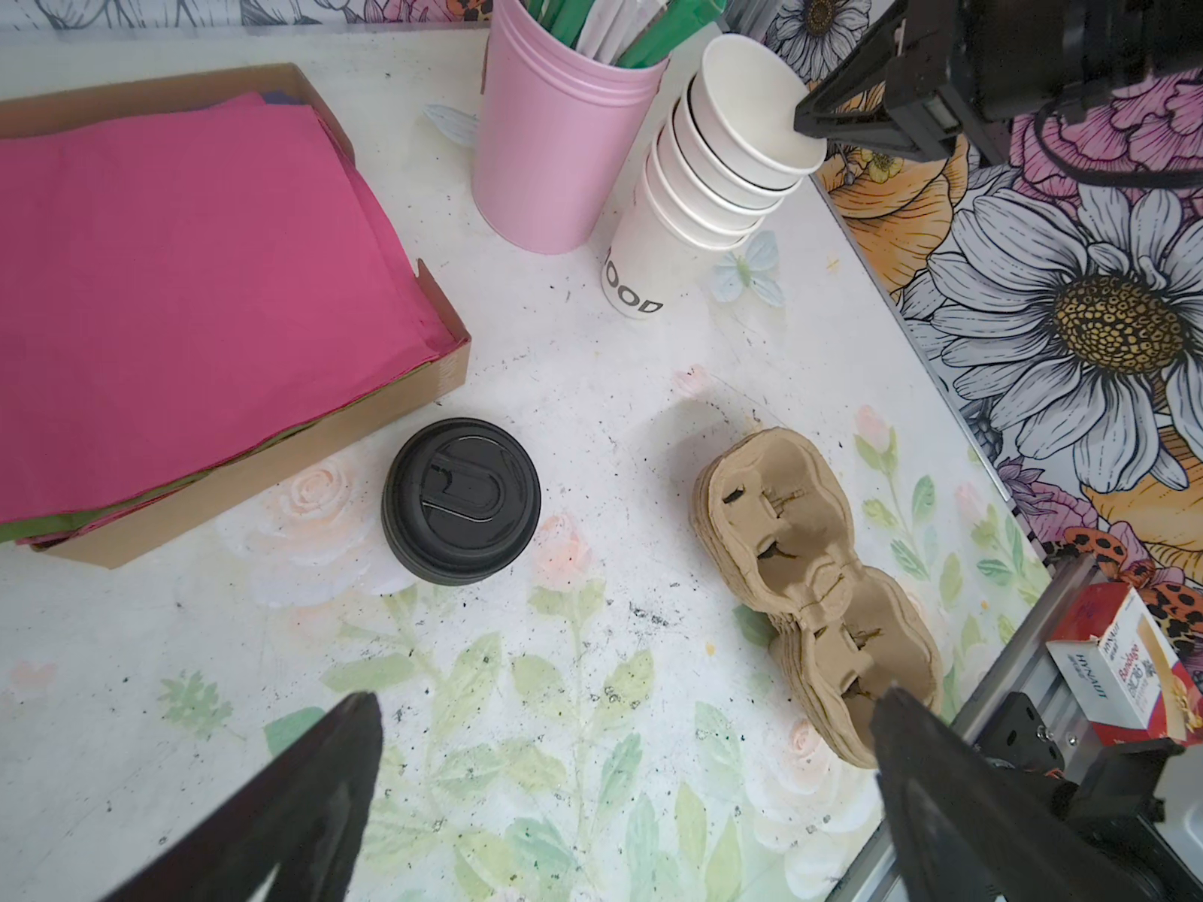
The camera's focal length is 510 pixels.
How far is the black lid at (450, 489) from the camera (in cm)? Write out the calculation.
Physical span ≈ 8.9 cm
Endpoints: (413, 435), (504, 567)
Span in pixels = √((504 − 413)² + (567 − 435)²) = 160 px
Depth = focal length × physical span / span in pixels = 510 × 8.9 / 160 = 28.4 cm
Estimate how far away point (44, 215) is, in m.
0.26
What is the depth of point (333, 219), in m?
0.31
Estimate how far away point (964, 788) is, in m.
0.07
